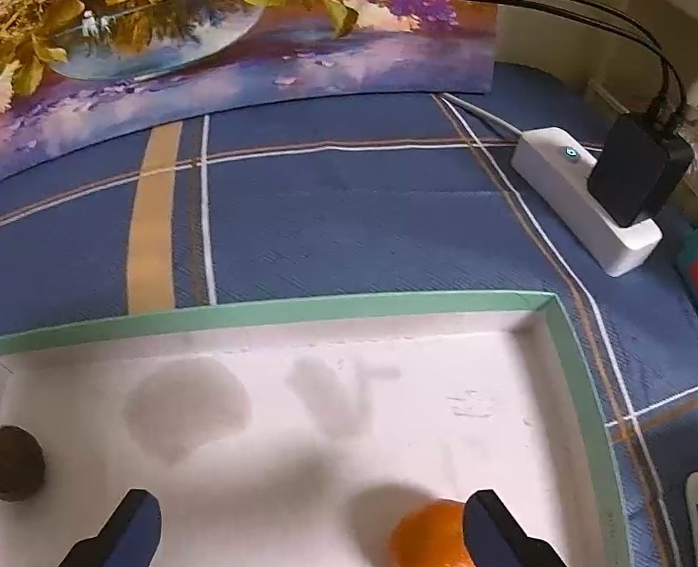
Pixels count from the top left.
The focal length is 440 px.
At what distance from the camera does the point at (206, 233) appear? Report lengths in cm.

Depth: 23.4 centimeters.

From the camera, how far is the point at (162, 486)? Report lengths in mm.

155 millimeters, roughly.

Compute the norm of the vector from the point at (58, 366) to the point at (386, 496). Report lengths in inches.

approx 6.8 inches

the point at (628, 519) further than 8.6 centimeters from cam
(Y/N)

Y.

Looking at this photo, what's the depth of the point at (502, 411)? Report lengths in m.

It's about 0.184 meters away.

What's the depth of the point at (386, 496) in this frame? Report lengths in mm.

The point at (386, 496) sits about 159 millimeters away.

